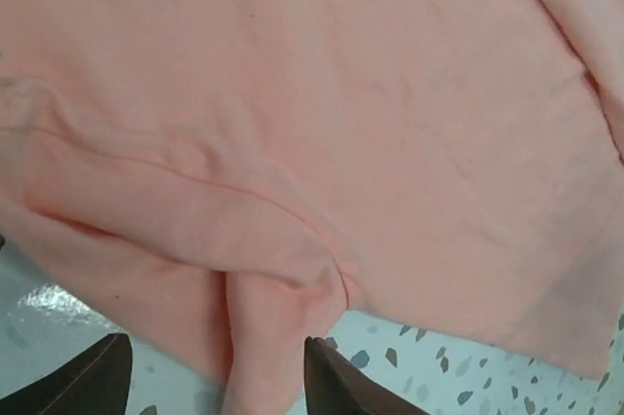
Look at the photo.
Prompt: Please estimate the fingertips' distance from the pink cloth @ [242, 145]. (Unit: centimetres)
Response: 10.2 centimetres

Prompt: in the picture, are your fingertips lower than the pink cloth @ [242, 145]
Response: yes

